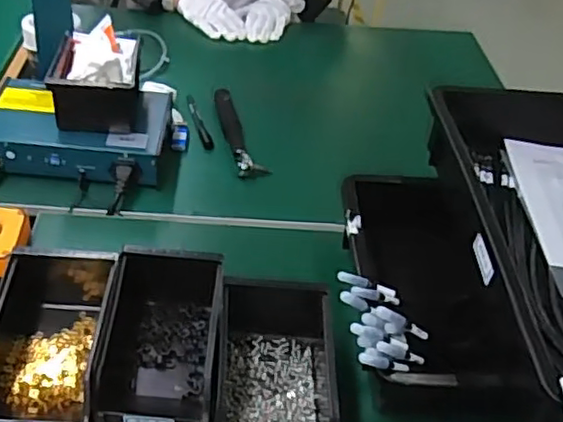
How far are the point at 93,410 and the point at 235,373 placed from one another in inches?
5.83

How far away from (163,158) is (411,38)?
2.158 ft

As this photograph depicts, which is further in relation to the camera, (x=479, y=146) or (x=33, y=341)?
(x=479, y=146)

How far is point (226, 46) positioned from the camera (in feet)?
3.68

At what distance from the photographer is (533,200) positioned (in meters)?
0.73

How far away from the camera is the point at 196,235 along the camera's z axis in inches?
28.95

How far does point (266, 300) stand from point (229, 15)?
67.9 centimetres

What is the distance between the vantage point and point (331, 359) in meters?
0.55

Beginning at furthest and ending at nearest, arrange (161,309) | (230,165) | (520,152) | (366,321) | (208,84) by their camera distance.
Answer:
(208,84), (230,165), (520,152), (161,309), (366,321)

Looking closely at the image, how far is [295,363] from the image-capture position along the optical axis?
62.2cm

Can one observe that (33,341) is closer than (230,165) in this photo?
Yes

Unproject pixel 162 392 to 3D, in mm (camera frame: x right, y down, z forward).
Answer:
(-113, 172, 582)

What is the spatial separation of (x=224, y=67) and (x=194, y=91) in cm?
11.9

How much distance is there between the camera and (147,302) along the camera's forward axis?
646 mm

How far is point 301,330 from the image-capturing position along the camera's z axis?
0.65 meters

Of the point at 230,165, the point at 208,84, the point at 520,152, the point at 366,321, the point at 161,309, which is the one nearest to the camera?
the point at 366,321

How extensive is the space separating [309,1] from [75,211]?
70.0 cm

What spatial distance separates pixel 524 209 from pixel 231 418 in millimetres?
393

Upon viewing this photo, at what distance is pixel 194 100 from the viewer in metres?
0.96

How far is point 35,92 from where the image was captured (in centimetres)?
82.1

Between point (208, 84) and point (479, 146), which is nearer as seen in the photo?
point (479, 146)

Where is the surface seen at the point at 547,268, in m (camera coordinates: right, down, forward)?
(0.264, 0.058, 0.648)

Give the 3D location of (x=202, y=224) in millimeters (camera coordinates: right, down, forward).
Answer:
(-97, 17, 754)
